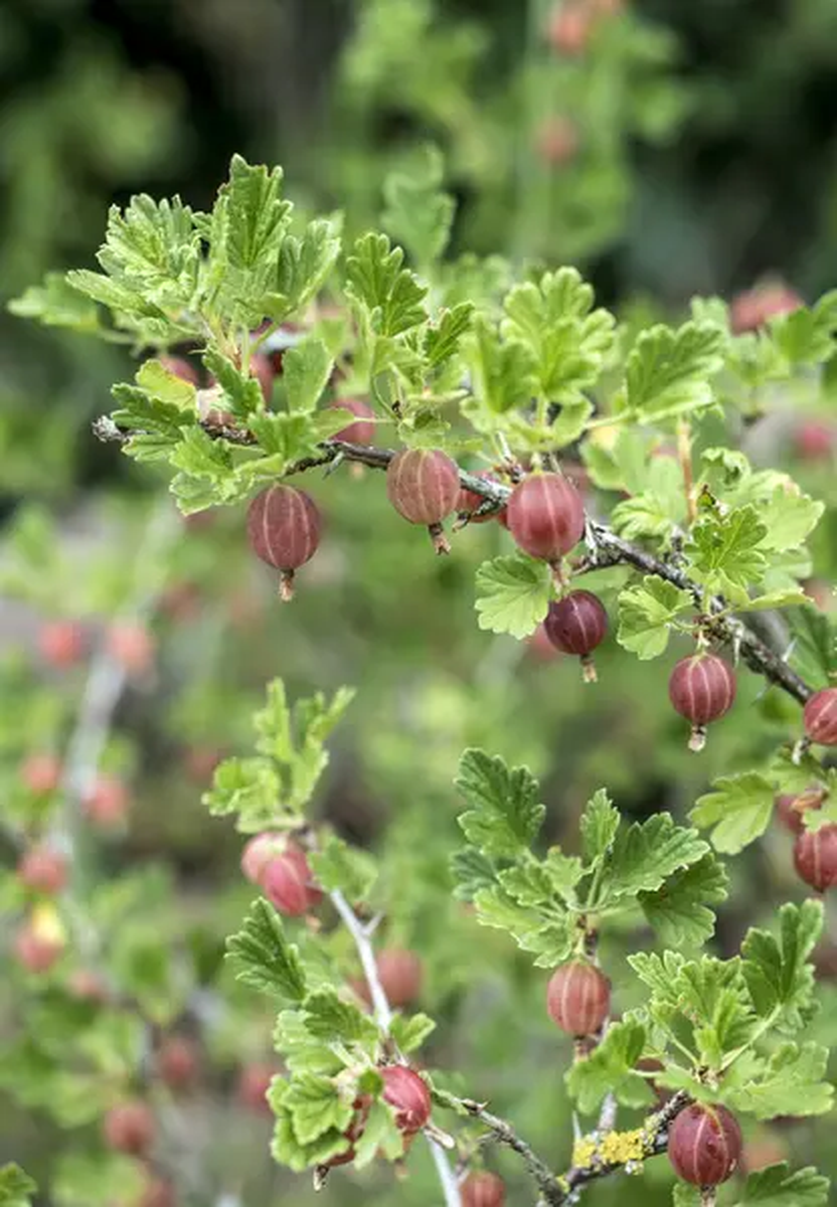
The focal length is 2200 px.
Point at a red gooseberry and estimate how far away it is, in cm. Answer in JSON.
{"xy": [284, 532], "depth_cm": 48.9}
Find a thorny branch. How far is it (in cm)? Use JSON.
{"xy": [594, 534], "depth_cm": 49.6}
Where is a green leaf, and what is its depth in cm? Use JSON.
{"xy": [560, 332], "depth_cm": 46.3}
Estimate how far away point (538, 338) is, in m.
0.470
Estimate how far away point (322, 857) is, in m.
0.564
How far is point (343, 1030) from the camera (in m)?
0.484
